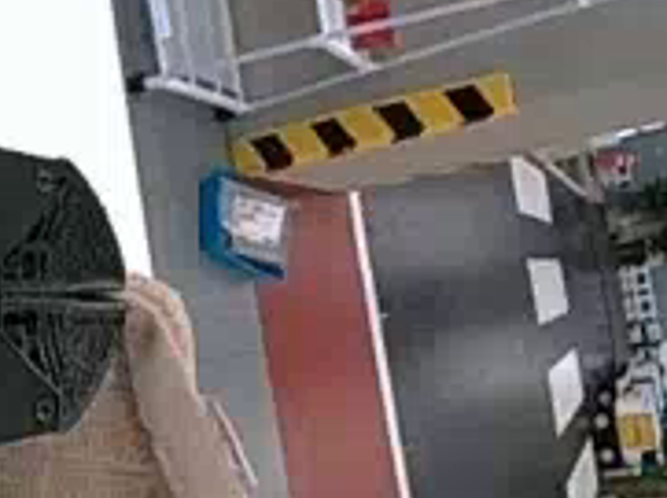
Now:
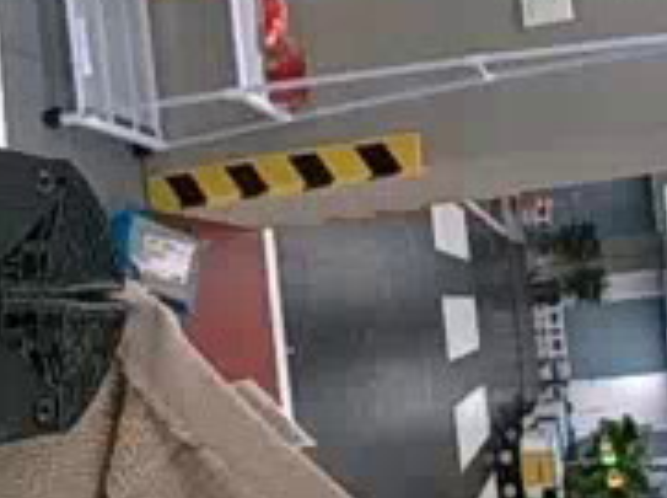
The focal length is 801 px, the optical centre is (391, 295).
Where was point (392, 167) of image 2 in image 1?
[484, 110]
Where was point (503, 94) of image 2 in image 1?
[601, 19]
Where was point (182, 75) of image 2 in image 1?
[261, 30]
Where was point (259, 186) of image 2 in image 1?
[347, 141]
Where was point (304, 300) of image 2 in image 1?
[392, 264]
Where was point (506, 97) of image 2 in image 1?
[605, 22]
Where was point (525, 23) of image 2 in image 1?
out of view
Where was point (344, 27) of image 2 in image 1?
out of view
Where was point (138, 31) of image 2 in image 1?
out of view
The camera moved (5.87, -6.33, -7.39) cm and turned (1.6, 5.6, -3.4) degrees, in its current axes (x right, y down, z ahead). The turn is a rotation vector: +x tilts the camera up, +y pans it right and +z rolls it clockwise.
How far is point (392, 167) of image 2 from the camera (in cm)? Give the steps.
Match in image 1: (484, 110)
Lens distortion: small
Corrected for the turn = (484, 110) rotated by (-1.6, -5.6, 3.4) degrees = (415, 138)
Parallax in y = 138 − 167 = -29 px
Pixels from centre = 138 − 295 = -157 px
Depth = (focal length × move down − pixels from centre × move ahead) ÷ parallax = (801 × (-6.33) − (-157) × (-7.39)) ÷ (-29) = (-5070.33 − 1160.23) ÷ (-29) = -6230.56 ÷ (-29) = 214.8 cm
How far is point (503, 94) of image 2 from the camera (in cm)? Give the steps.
Match in image 1: (601, 19)
Lens distortion: small
Corrected for the turn = (601, 19) rotated by (-1.6, -5.6, 3.4) degrees = (532, 60)
Parallax in y = 60 − 94 = -34 px
Pixels from centre = 60 − 295 = -235 px
Depth = (focal length × move down − pixels from centre × move ahead) ÷ parallax = (801 × (-6.33) − (-235) × (-7.39)) ÷ (-34) = (-5070.33 − 1736.65) ÷ (-34) = -6806.98 ÷ (-34) = 200.2 cm
